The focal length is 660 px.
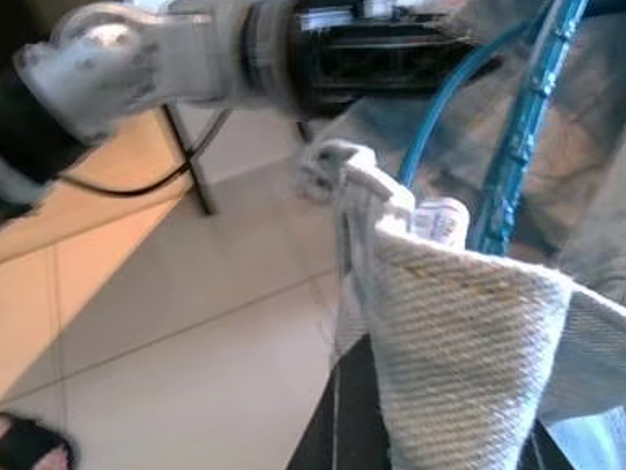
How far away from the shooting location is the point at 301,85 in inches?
11.64

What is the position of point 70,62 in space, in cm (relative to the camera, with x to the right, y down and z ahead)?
(-11.8, -8.4, 33.6)

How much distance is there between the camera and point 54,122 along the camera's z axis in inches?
13.68

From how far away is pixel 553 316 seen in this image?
0.195 ft

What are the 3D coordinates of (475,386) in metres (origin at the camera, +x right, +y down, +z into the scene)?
(0.015, 0.014, 0.060)

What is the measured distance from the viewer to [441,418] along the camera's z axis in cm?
6.1

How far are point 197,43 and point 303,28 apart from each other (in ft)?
0.201

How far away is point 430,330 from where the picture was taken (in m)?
0.062

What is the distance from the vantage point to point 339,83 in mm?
284

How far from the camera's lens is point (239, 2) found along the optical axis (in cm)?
31.3

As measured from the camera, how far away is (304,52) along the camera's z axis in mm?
289

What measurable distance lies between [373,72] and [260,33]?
0.200 ft

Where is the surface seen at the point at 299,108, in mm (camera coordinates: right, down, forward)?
(-6, -58, 306)

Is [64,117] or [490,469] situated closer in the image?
[490,469]

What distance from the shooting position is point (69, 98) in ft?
1.120

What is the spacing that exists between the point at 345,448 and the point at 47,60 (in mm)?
320
